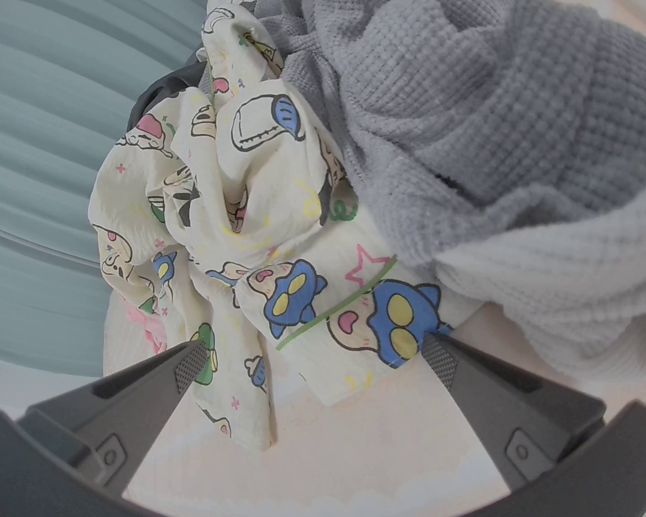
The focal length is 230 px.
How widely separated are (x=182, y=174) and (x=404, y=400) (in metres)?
0.193

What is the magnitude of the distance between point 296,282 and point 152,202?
5.69 inches

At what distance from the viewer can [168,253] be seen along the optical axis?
17.9 centimetres

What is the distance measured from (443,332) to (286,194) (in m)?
0.083

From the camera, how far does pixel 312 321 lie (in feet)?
0.373

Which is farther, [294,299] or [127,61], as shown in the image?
[127,61]

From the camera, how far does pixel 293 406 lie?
11.8 cm

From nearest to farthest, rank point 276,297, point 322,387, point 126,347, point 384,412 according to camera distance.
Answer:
1. point 384,412
2. point 322,387
3. point 276,297
4. point 126,347

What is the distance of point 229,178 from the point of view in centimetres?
9.4

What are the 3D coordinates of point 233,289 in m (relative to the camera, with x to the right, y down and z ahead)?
(-0.063, 0.023, 0.159)

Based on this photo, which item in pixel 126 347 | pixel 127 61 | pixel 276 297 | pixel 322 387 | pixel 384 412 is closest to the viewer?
pixel 384 412

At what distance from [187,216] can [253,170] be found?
0.237ft

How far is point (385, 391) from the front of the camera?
0.089 meters

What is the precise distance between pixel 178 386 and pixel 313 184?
0.093 metres

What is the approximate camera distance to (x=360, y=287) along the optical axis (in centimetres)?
10.2

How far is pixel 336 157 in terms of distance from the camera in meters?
0.089

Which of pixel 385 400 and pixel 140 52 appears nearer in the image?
pixel 385 400

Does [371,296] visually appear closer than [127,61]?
Yes

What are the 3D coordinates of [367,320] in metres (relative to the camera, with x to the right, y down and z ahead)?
(0.019, 0.027, 0.099)

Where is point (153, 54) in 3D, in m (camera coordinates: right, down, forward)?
(-0.768, -0.905, 0.633)

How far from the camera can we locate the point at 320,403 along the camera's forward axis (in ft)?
0.353

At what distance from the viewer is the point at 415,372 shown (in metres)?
0.084

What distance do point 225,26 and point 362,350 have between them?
0.183 meters
